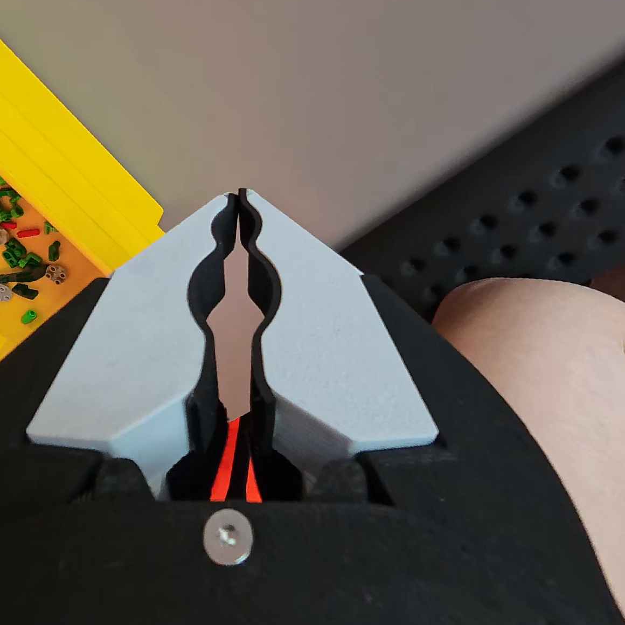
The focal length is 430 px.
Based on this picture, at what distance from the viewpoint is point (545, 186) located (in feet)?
0.782

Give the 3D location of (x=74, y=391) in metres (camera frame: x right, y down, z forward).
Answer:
(-0.040, 0.012, 0.069)

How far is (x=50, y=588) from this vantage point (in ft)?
0.159

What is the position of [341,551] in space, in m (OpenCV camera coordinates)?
(0.002, 0.026, 0.056)

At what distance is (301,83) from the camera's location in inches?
8.71

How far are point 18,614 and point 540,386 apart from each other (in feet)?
0.618

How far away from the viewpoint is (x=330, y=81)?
0.222 meters

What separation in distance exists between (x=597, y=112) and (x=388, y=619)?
24.9 cm

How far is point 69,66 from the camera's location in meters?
0.207

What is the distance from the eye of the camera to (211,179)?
252mm

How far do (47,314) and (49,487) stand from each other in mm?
301

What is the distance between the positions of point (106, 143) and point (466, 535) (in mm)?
261

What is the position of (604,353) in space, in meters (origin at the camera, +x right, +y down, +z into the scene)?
(0.119, 0.012, 0.213)

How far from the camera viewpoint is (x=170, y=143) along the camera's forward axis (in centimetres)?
23.7

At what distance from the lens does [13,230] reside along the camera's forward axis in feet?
0.874

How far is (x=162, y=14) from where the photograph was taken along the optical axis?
0.642ft
